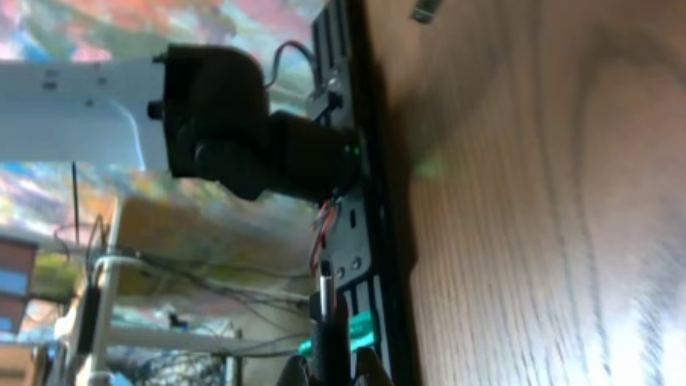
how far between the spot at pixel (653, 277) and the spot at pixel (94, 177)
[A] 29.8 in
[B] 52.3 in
B
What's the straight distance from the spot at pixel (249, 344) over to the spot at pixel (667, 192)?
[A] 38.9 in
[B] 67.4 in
B
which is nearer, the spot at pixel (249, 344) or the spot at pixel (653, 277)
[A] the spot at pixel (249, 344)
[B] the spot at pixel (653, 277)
B
